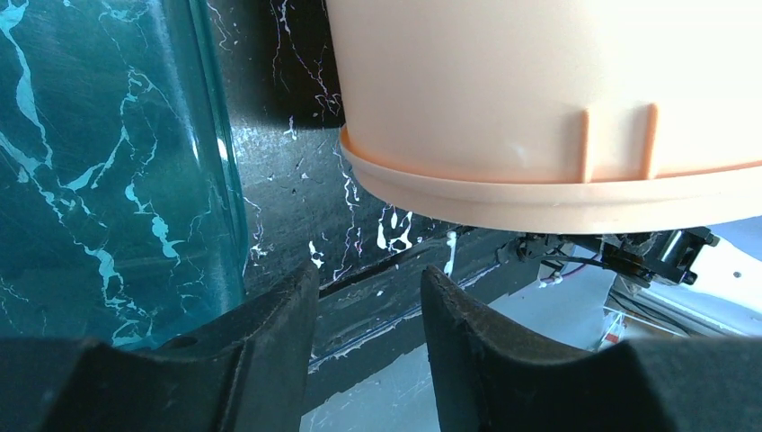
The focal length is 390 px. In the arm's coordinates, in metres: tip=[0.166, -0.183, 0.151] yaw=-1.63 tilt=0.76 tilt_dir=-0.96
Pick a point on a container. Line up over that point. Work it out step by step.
Container: at (551, 116)
Going straight down, the gripper lands at: (242, 175)
Offset right in the image ≈ 0.037 m
Offset up in the image ≈ 0.058 m
Image right, in the arm's axes = (cos(yaw), sin(yaw)) = (cos(-1.63), sin(-1.63)) = (-0.059, -0.998)
Image up, in the arm's axes = (-sin(yaw), cos(yaw)) = (0.998, -0.059)
Move = offset right × image right + offset up × image up = 0.037 × (-0.059, -0.998) + 0.058 × (0.998, -0.059) = (0.056, -0.040) m
Goal = tip + move = (0.166, -0.183) + (0.056, -0.040) = (0.222, -0.223) m
Length of the move = √(0.056² + (-0.040)²) = 0.069 m
Lined up before the move (within 0.02 m)? 0.069 ≥ 0.02, so no
